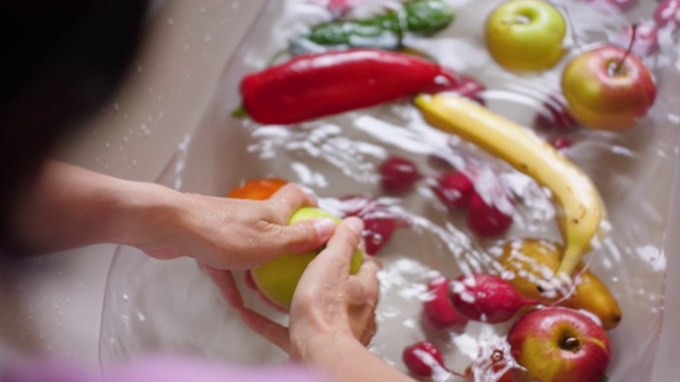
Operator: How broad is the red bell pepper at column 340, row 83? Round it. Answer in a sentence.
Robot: The estimated width of the red bell pepper at column 340, row 83 is 5 centimeters.
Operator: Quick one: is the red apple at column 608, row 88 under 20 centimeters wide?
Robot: yes
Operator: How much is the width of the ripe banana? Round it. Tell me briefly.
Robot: The breadth of the ripe banana is about 3 centimeters.
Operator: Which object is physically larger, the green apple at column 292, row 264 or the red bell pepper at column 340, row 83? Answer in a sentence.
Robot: When the red bell pepper at column 340, row 83 is compared to the green apple at column 292, row 264, the one with the greater longest dimension is the red bell pepper.
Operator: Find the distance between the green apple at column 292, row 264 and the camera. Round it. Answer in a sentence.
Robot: Relative to the camera, the green apple at column 292, row 264 sits at a depth of 85 centimeters.
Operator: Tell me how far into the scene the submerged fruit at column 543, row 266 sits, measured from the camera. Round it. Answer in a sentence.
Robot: The depth of the submerged fruit at column 543, row 266 is 90 centimeters.
